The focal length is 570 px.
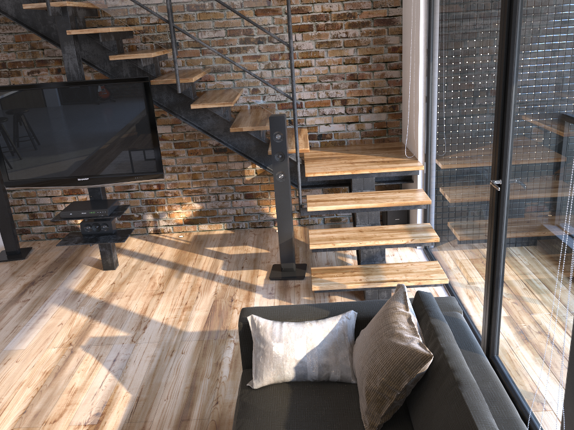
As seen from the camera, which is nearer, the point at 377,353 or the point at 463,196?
the point at 377,353

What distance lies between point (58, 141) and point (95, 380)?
1.86 m

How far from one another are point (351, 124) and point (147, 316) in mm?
2433

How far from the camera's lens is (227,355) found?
131 inches

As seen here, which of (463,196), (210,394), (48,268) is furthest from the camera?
(48,268)

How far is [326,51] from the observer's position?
4846 mm

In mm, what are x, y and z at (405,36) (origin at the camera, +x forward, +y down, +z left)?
(4658, -1450, -963)

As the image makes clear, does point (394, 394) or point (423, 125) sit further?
point (423, 125)

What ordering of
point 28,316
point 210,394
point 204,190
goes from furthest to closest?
point 204,190
point 28,316
point 210,394

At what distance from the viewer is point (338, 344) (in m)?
2.38

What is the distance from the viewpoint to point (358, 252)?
427 cm

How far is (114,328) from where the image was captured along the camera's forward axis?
3.72 metres

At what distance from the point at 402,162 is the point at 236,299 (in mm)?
1637

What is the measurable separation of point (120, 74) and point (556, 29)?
3.29m

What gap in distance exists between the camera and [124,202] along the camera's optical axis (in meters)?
5.30

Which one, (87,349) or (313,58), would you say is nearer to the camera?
(87,349)

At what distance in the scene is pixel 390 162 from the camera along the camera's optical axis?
4.39 meters

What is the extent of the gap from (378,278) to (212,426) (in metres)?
1.52

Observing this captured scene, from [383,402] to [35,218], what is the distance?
14.2 ft

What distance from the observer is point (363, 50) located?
4.84 m

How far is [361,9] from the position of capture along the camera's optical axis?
15.5 feet

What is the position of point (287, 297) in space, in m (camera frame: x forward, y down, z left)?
(3.97, 0.58, 0.00)

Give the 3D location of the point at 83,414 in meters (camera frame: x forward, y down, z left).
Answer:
(2.88, 1.01, 1.04)
